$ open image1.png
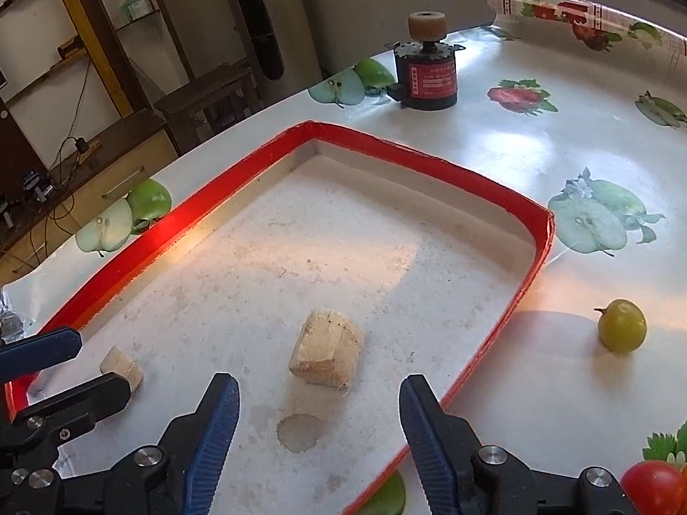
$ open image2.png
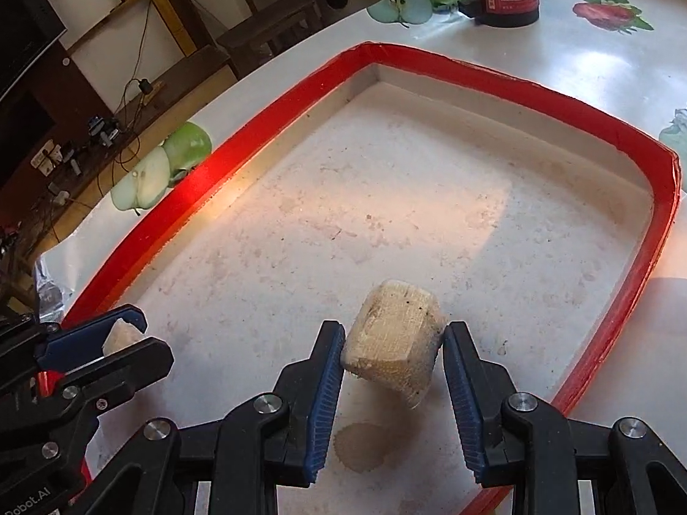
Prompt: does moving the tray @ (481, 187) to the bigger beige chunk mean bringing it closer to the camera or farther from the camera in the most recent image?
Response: closer

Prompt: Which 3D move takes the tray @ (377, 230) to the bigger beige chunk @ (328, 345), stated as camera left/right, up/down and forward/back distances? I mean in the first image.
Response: left 3.2 centimetres, down 5.9 centimetres and back 7.2 centimetres

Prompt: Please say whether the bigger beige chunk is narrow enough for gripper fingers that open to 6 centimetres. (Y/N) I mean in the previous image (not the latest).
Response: Y

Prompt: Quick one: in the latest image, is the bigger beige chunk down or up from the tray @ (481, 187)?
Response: down

